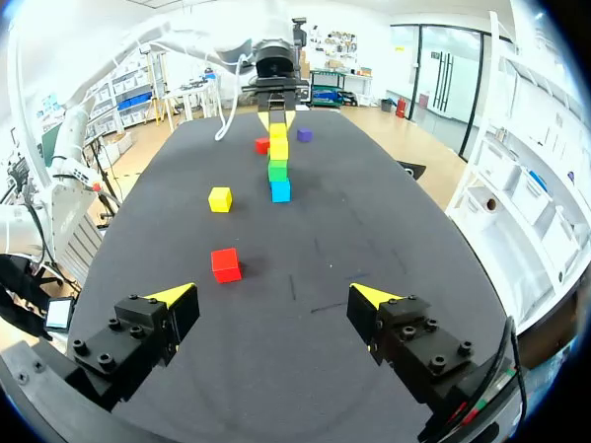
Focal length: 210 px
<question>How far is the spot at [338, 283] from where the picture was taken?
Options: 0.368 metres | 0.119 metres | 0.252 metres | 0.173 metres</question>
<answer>0.252 metres</answer>
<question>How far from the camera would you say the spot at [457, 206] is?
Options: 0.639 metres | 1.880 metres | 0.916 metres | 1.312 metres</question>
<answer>1.312 metres</answer>
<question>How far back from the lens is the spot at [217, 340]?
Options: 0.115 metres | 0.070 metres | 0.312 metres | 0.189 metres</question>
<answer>0.189 metres</answer>
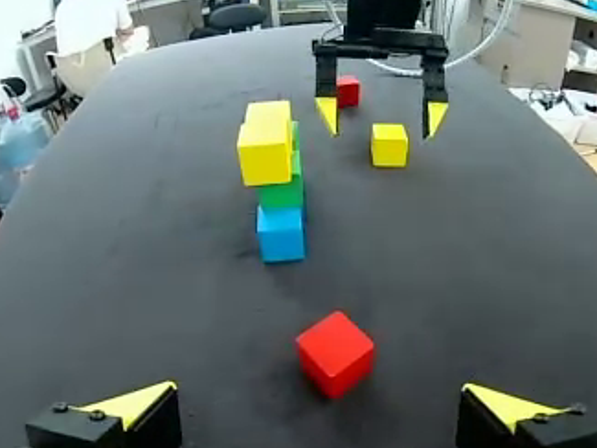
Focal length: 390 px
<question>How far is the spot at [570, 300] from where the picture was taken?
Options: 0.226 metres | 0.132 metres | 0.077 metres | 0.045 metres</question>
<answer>0.226 metres</answer>
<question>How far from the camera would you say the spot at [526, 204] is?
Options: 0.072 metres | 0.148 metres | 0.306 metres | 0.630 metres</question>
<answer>0.306 metres</answer>
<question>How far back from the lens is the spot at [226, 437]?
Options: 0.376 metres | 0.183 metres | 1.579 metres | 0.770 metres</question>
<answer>0.183 metres</answer>
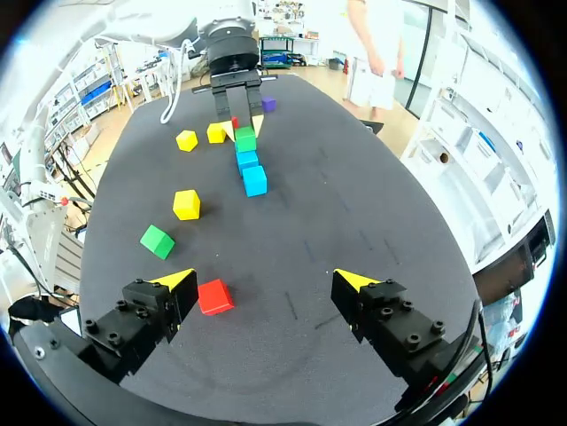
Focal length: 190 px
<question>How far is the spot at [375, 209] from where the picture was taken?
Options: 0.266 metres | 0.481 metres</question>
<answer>0.266 metres</answer>
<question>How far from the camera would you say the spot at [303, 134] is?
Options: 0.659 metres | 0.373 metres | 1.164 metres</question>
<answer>0.373 metres</answer>
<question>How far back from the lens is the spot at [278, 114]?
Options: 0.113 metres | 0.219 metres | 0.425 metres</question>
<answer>0.425 metres</answer>
